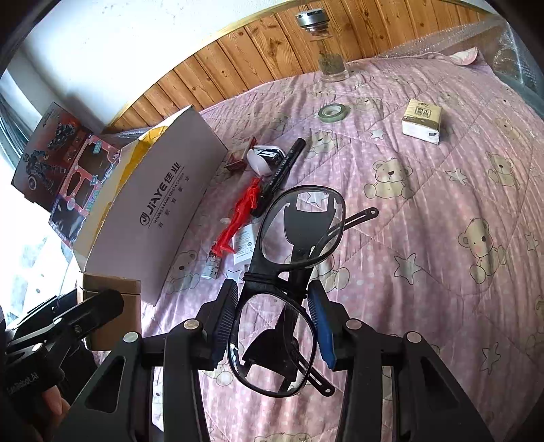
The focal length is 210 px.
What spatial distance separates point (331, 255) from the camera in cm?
19.2

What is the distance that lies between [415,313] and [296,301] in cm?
10.7

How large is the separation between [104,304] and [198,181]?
0.264m

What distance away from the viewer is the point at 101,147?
63.7 centimetres

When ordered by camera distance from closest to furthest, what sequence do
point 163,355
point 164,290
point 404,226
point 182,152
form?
1. point 163,355
2. point 404,226
3. point 164,290
4. point 182,152

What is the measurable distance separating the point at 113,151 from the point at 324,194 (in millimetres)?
930

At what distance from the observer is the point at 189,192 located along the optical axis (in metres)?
0.311

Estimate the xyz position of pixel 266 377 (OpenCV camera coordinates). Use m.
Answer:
(-0.005, 0.131, 0.154)

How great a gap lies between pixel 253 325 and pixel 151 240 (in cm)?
18.4

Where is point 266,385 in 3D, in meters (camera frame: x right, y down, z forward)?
(-0.005, 0.138, 0.149)

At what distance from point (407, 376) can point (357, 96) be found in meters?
0.416

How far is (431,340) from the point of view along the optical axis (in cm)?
11.1

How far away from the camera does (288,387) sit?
92mm

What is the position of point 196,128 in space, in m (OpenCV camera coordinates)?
(-0.126, -0.170, 0.303)

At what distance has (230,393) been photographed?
15.7 centimetres

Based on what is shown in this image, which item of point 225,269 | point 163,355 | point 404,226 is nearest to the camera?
point 163,355

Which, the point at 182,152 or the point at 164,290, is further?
the point at 182,152

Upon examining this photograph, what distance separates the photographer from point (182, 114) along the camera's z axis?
0.276m

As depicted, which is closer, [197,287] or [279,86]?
[197,287]

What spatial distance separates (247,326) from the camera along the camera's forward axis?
0.191 meters

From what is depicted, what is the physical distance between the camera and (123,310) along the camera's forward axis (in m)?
0.106

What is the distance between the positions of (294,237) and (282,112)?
334mm

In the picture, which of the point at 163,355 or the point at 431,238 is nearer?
the point at 163,355
